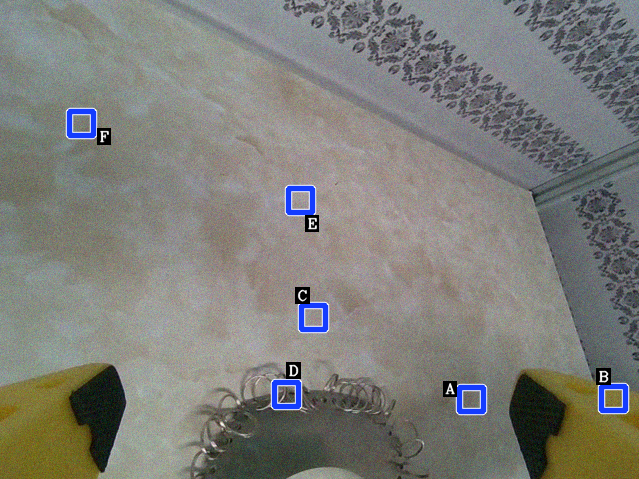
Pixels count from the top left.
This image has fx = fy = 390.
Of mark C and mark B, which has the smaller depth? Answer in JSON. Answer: {"estimate": "mark B"}
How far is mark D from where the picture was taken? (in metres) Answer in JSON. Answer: {"estimate_m": 0.284}
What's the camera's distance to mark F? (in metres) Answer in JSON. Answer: {"estimate_m": 0.266}
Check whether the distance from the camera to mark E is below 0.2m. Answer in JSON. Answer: {"estimate": false}
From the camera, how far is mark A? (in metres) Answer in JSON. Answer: {"estimate_m": 0.411}
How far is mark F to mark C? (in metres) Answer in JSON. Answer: {"estimate_m": 0.222}
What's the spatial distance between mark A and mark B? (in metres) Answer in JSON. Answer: {"estimate_m": 0.379}
